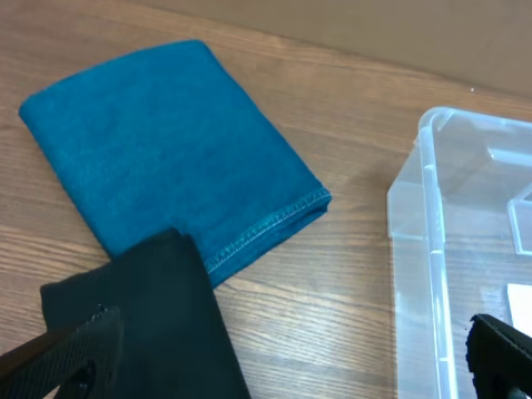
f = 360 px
the black cloth @ 178,359 lateral side vs the fingertips ... left
end effector approach offset of the black cloth @ 178,359 ... 5 inches
Vertical fingertip aim correction toward the black cloth @ 178,359 (wrist cam) ... down
